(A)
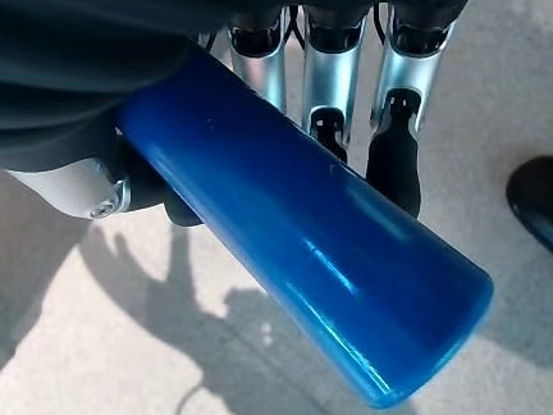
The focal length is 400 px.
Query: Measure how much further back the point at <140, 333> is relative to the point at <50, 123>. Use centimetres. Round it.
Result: 39 cm
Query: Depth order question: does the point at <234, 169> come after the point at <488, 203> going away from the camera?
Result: no
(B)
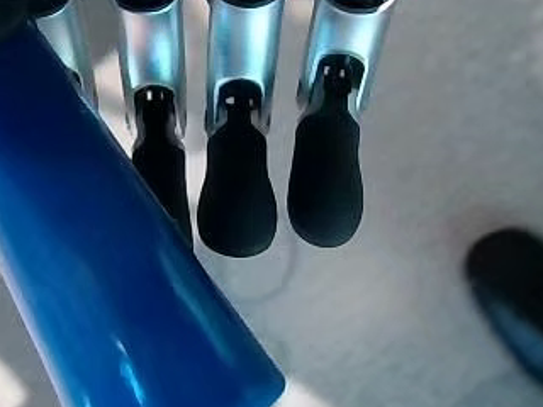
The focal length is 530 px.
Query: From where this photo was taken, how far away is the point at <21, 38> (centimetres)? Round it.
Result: 10 cm
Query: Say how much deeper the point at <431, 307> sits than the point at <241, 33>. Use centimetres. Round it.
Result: 38 cm
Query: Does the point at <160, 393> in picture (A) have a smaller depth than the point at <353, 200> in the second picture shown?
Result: no
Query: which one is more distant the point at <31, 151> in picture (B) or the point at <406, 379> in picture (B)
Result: the point at <406, 379> in picture (B)
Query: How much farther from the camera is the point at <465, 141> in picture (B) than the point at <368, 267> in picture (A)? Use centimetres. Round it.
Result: 47 cm
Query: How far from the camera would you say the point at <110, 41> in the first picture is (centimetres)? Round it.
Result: 6 cm
